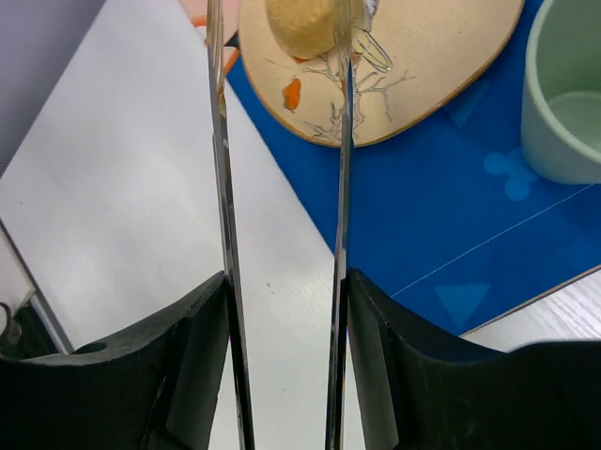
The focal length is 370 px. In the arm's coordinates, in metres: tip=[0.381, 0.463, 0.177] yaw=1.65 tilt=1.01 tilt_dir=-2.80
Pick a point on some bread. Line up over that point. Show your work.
Bread: pixel (299, 23)
Where the gripper would land: (370, 266)
Error right in the image ≈ -0.032 m
Error up in the image ≈ 0.168 m
Image right, in the arm's axes = (cos(yaw), sin(yaw)) = (cos(1.65), sin(1.65)) = (-0.079, 0.997)
Image up, in the arm's axes = (-sin(yaw), cos(yaw)) = (-0.997, -0.079)
Move = error right × image right + error up × image up = -0.032 × (-0.079, 0.997) + 0.168 × (-0.997, -0.079) = (-0.165, -0.045) m
Target = tip + move = (0.381, 0.463) + (-0.165, -0.045) = (0.216, 0.418) m
Length of the move = √((-0.165)² + (-0.045)²) = 0.171 m
Already lined up (within 0.02 m)? 0.171 ≥ 0.02, so no
